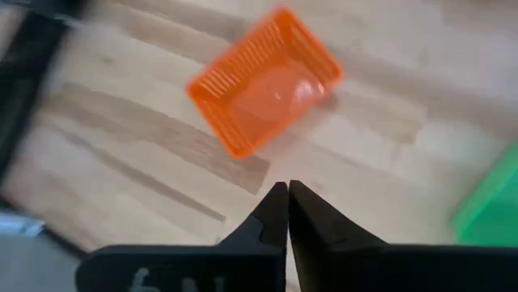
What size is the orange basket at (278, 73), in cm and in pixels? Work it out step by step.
Actual size ~ 16.2 cm
Edges: (212, 127), (317, 41)
Size in pixels = sqrt((317 - 212)**2 + (127 - 41)**2) = 136 px
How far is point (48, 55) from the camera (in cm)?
42.9
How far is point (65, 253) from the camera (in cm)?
39.3
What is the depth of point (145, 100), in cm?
39.3
